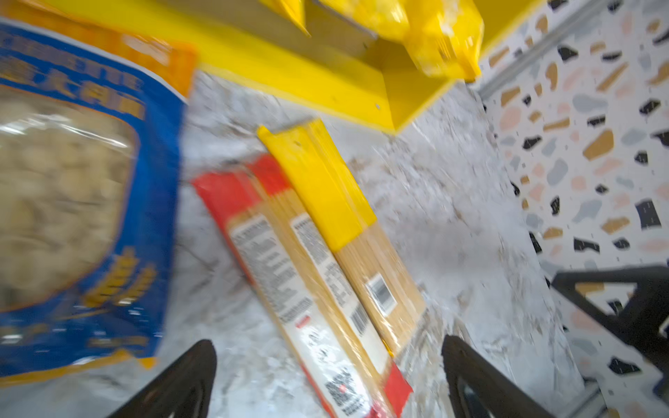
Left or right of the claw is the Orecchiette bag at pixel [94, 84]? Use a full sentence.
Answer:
With respect to the fingers, the Orecchiette bag at pixel [94, 84] is located on the left.
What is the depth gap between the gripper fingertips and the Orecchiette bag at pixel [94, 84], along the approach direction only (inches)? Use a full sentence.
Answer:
Measured along the approach axis, the fingertips are short of the Orecchiette bag at pixel [94, 84] by 5.0 inches.
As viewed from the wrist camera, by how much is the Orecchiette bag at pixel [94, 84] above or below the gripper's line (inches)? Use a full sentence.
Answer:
On the wrist cam picture, the Orecchiette bag at pixel [94, 84] is away from where the fingers aim, vertically, by 3.7 inches up.
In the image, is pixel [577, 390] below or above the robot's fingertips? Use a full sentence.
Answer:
Pixel [577, 390] appears below the robot's fingertips in the image.
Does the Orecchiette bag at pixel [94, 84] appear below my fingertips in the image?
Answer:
No.
